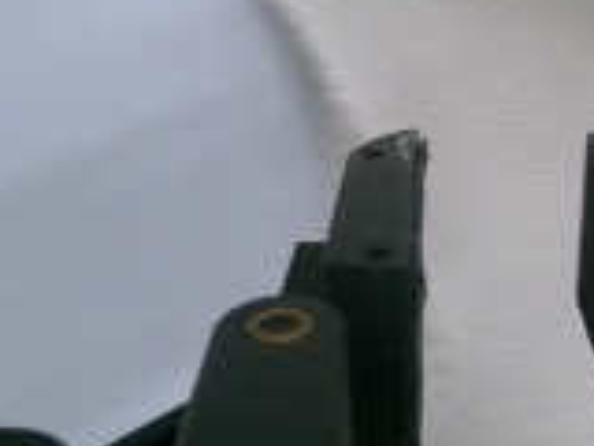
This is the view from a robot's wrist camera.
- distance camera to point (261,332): 7 cm
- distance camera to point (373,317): 8 cm
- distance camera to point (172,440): 7 cm
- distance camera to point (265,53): 16 cm
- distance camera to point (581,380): 15 cm
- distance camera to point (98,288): 14 cm
